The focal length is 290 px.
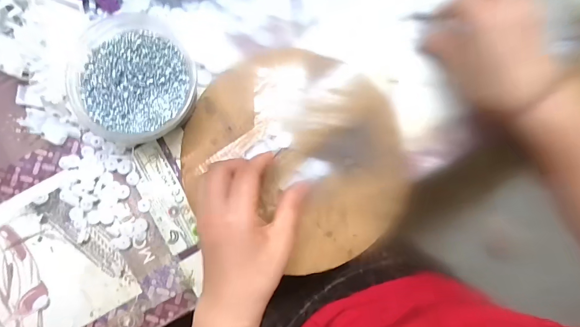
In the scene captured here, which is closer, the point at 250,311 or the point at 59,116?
the point at 250,311

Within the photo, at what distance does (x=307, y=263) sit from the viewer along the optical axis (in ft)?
0.957

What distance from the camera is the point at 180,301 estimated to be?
0.954ft

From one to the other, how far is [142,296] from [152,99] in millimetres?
191

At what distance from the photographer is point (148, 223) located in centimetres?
29.3

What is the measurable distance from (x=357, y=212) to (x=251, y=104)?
0.511 feet

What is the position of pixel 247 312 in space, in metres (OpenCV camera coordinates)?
(-0.033, 0.115, 0.229)

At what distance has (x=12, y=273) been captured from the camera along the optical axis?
0.939 feet

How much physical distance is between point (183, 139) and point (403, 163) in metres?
0.226

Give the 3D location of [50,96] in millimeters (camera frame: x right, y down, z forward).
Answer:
(-224, -63, 275)

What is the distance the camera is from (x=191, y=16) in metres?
0.311

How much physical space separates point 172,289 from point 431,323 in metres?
0.235

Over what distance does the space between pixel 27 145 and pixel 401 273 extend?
438mm

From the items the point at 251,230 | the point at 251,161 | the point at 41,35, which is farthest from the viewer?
the point at 41,35

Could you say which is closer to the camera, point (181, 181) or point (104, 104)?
point (104, 104)

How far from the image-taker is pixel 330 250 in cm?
29.6

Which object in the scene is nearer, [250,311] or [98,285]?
[250,311]

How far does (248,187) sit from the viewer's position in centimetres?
23.7

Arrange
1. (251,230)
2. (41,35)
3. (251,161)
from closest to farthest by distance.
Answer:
(251,230), (251,161), (41,35)

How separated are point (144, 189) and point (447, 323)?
0.291m

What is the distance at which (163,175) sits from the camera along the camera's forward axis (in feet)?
0.985

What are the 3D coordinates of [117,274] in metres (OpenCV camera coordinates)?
(-0.170, 0.109, 0.290)

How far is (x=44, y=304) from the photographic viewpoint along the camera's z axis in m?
0.283
